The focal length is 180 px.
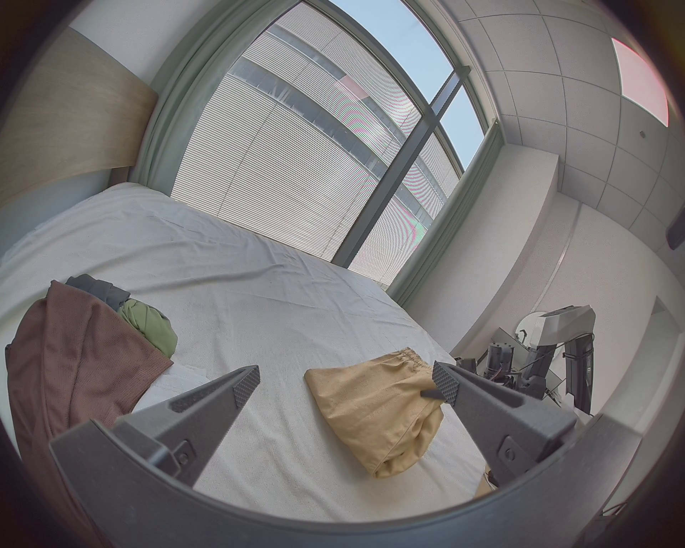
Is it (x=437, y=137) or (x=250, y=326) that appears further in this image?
(x=437, y=137)

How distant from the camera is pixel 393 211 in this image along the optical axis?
1.604 metres

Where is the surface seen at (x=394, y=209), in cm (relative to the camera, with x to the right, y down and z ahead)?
(47.4, -58.9, 160.0)

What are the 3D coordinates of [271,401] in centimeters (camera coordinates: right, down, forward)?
(-13.0, 23.4, 28.6)

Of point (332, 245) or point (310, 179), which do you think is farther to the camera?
point (332, 245)

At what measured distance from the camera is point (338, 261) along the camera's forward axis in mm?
1611

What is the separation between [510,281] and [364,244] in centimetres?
179.9

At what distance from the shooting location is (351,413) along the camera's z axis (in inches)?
10.87

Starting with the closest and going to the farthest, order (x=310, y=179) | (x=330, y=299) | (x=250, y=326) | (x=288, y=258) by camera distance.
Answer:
(x=250, y=326)
(x=330, y=299)
(x=288, y=258)
(x=310, y=179)

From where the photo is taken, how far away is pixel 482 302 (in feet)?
5.411

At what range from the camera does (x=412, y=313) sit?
2.128 meters

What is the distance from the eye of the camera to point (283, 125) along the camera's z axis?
3.026 ft

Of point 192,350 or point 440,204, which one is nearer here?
point 192,350

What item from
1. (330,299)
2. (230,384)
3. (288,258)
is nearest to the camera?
(230,384)

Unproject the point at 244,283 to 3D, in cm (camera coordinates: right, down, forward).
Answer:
(-31.4, 3.0, 55.0)

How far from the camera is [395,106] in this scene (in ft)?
3.839

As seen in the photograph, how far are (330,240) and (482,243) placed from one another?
1.712 meters

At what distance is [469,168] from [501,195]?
0.530 m

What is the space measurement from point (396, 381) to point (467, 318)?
6.061 ft

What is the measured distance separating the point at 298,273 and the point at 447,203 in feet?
5.902

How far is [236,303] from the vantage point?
1.490ft

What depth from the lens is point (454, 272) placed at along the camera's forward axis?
6.320 ft

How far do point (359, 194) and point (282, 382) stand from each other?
57.07 inches
